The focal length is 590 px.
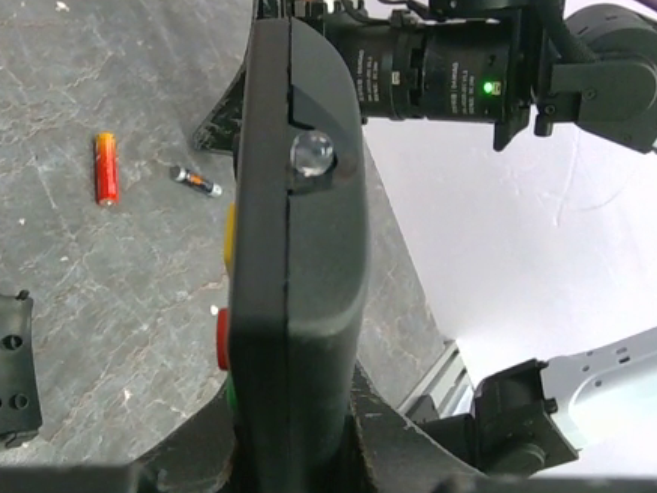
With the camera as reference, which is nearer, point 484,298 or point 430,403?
point 430,403

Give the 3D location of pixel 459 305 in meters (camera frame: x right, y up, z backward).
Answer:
(0.182, -0.084, -0.826)

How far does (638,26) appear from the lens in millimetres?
314

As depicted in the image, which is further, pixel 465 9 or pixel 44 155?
pixel 465 9

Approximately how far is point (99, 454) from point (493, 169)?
25.38 inches

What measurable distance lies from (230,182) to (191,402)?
0.611 ft

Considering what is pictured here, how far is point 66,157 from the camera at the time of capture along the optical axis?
0.311m

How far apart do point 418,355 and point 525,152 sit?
29.6 centimetres

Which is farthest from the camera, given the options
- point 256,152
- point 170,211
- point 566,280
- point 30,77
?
point 566,280

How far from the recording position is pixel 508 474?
0.469m

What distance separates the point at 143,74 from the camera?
1.317 feet

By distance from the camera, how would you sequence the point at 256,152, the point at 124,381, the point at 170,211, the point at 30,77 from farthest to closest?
the point at 170,211
the point at 30,77
the point at 124,381
the point at 256,152

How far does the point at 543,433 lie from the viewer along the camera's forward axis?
18.18 inches

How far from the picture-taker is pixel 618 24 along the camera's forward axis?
319mm

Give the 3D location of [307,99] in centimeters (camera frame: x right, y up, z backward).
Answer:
(-0.2, 1.6, -6.7)

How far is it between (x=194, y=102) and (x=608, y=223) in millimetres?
542

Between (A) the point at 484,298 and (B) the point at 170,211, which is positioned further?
(A) the point at 484,298

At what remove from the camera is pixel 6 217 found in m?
0.264

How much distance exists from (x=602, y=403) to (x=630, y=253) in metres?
0.353

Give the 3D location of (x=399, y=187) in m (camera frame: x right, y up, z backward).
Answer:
(0.097, 0.081, -0.830)

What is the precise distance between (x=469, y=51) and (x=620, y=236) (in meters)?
0.502

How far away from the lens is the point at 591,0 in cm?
71.4

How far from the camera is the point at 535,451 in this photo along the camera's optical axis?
18.12 inches
